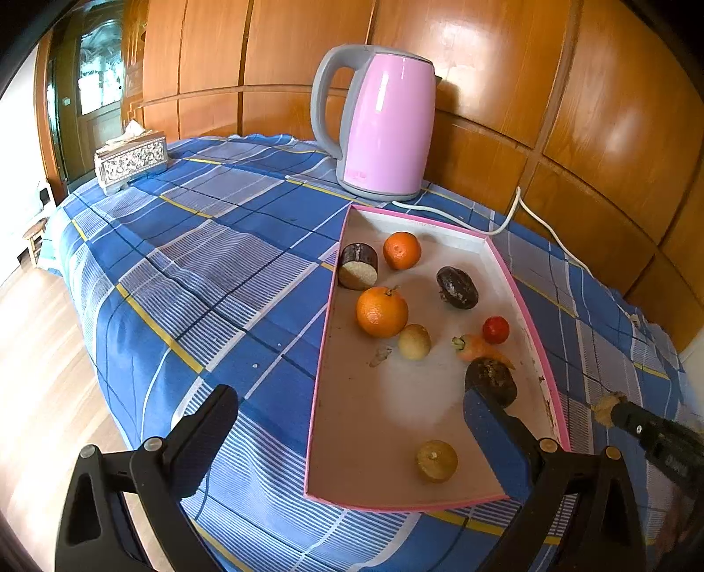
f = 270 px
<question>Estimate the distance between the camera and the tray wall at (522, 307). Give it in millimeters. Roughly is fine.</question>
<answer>around 226mm</answer>
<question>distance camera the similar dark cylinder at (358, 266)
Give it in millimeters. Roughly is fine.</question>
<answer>around 222mm</answer>
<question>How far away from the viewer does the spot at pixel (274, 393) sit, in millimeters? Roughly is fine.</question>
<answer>around 166mm</answer>
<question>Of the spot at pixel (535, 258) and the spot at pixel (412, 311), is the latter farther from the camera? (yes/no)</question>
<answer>no</answer>
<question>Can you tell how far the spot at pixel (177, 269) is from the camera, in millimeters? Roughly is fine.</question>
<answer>around 232mm</answer>
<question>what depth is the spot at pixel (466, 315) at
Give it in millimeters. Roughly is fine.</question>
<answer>around 242mm</answer>
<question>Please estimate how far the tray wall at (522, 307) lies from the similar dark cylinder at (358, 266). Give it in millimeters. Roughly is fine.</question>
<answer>around 165mm</answer>
